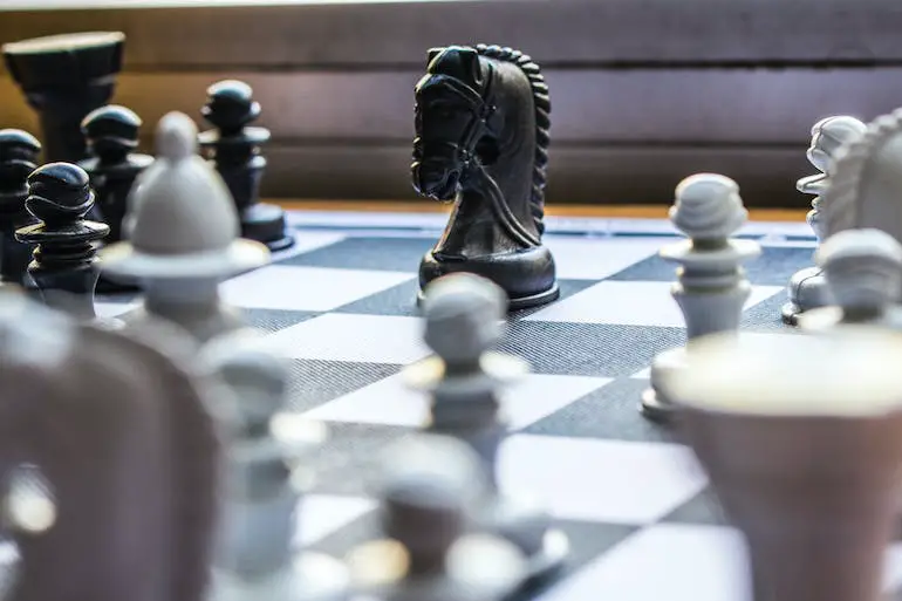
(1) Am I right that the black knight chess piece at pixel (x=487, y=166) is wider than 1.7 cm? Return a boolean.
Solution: True
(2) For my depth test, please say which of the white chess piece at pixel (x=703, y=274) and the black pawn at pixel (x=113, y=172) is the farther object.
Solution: The black pawn.
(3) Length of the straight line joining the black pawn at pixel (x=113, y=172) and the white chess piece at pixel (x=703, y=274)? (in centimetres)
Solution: 23.6 cm.
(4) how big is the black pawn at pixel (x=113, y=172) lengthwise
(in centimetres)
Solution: 5.1 cm.
